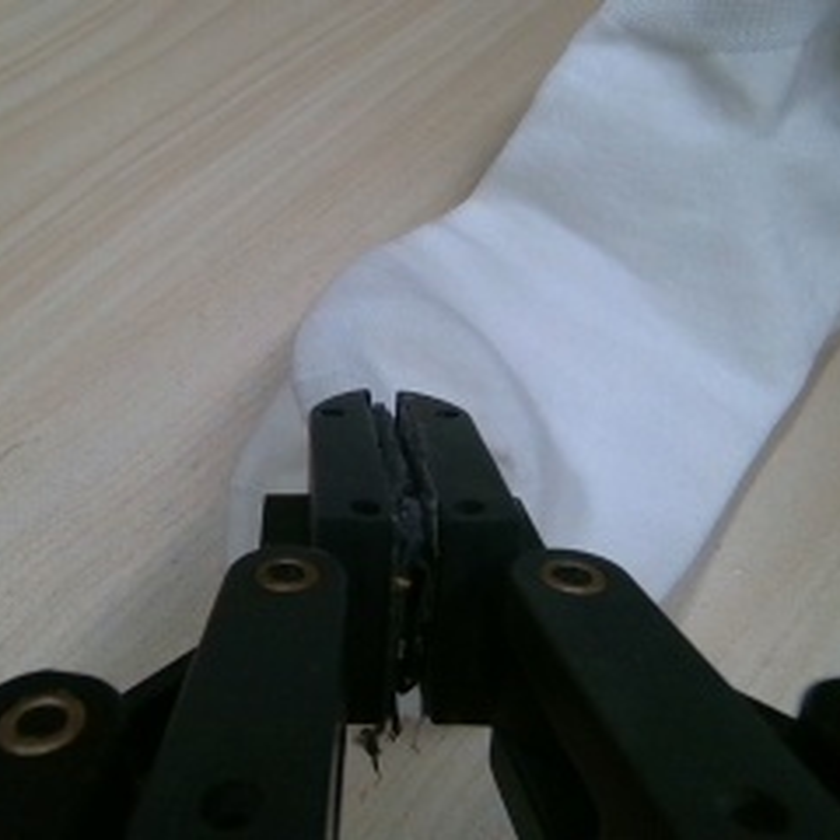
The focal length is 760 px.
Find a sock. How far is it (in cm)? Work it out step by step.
Location: (701, 215)
Endpoints: (454, 211), (758, 448)
Size in pixels = sqrt((758 - 454)^2 + (448 - 211)^2) = 385 px
Physical size: about 7.9 cm
Distance = focal length * physical size / size in pixels = 760 * 7.9 / 385 = 15.6 cm
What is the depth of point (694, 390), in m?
0.152
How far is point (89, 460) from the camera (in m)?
0.146
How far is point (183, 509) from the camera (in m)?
0.142
